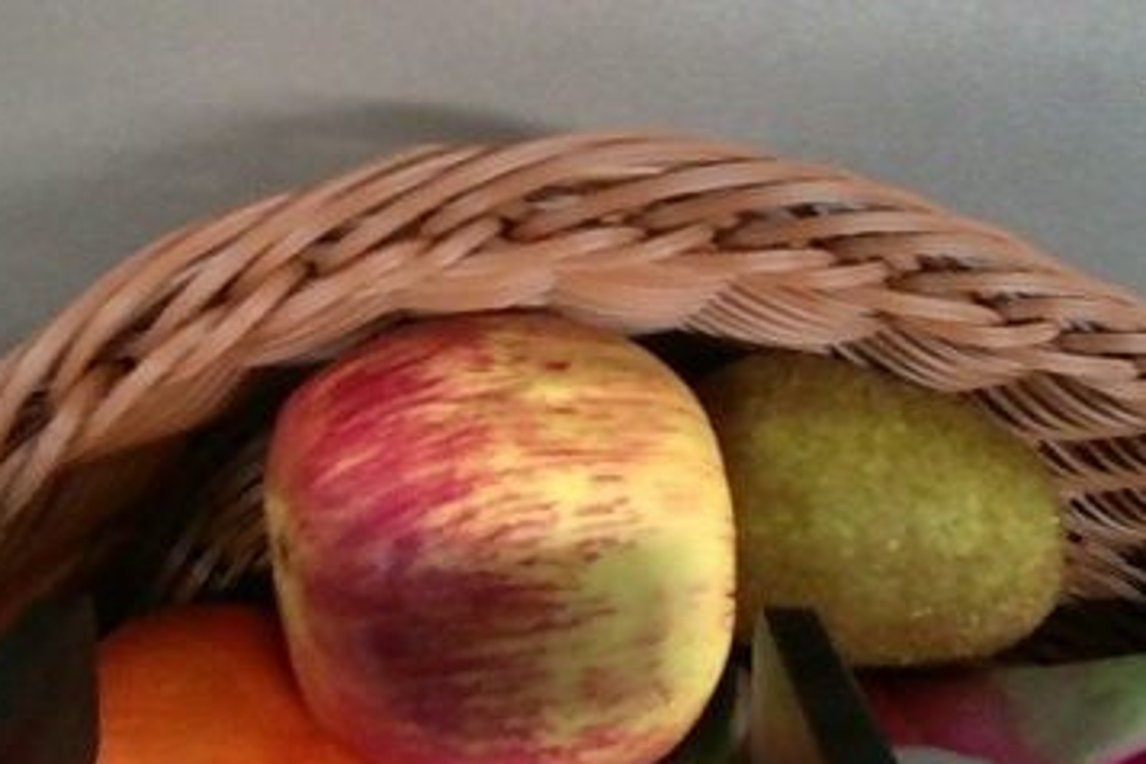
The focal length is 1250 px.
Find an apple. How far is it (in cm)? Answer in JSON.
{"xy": [495, 550], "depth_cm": 15.9}
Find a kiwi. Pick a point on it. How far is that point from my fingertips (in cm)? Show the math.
Where the fingertips would meet: pixel (426, 689), depth ≈ 16.4 cm
Kiwi: pixel (881, 515), depth ≈ 18.6 cm
Ahead = object depth − fingertip depth = 18.6 − 16.4 = 2.2 cm
Right of the fingertips ≈ 6.7 cm
Down from the fingertips ≈ -1.8 cm
Total distance = √(ahead² + right² + down²) = √(2.2² + 6.7² + (-1.8)²) = 7.3 cm
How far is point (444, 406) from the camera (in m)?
0.17
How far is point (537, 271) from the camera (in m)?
0.17
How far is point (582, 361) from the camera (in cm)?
17.6
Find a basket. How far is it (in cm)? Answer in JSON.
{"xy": [560, 219], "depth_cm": 16.8}
